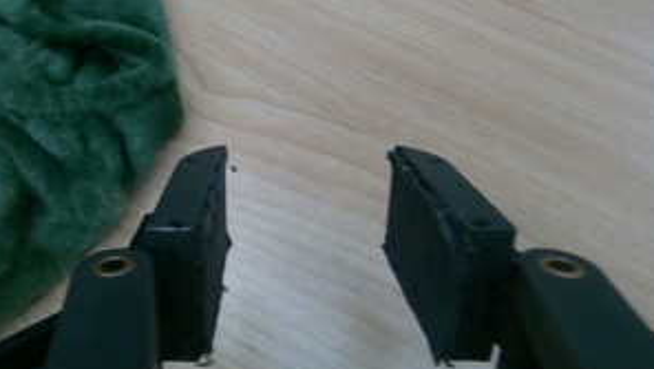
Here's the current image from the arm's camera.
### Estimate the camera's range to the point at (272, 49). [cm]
18.4 cm

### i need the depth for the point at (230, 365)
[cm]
12.8 cm

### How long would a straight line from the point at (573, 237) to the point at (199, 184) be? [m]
0.118 m

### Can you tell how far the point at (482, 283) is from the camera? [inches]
3.1 in

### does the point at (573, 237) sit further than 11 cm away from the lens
Yes

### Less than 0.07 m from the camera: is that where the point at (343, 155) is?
No

